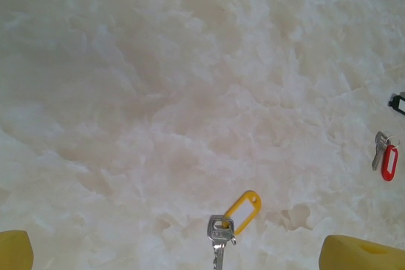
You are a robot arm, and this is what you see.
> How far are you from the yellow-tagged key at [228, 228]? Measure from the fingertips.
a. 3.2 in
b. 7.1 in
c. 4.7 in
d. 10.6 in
b
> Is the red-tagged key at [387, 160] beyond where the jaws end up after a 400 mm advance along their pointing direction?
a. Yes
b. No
b
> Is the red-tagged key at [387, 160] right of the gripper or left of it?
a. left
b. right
b
